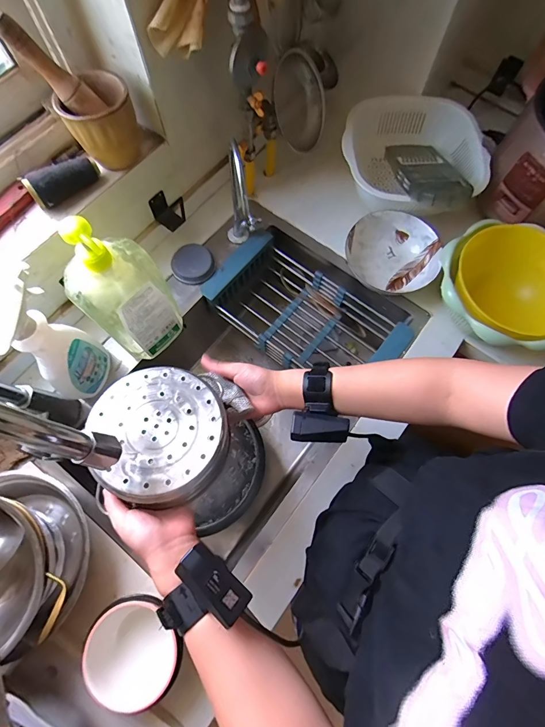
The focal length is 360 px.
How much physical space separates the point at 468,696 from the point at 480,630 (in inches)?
1.30

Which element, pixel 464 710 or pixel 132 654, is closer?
pixel 464 710

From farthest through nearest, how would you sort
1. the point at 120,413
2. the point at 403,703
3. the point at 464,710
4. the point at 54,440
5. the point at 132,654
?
the point at 132,654 → the point at 120,413 → the point at 54,440 → the point at 403,703 → the point at 464,710

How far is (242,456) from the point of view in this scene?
2.179ft

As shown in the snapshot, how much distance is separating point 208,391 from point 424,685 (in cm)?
32.3

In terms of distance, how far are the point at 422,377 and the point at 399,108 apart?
0.633 meters

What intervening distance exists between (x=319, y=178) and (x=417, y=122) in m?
0.226

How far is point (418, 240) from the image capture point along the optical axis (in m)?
0.694

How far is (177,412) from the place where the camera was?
1.387 feet

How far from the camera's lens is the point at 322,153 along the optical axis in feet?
2.391

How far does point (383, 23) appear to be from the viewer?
651 millimetres

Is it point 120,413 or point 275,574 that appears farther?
point 275,574

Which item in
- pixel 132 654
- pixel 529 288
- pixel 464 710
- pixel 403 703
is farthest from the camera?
pixel 529 288

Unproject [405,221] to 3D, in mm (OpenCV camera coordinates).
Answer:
(257, -276, 689)

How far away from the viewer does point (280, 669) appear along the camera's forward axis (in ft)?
1.029

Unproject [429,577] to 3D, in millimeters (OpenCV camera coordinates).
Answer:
(116, 158, 262)

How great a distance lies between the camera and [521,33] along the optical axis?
73.2 centimetres

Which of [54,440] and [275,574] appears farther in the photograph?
[275,574]

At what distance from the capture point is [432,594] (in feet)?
0.825

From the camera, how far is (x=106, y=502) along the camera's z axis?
404 millimetres

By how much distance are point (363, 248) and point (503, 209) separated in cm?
28.1

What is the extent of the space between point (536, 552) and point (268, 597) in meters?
0.424

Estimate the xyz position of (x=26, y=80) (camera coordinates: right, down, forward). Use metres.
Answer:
(-0.366, -0.422, 0.529)
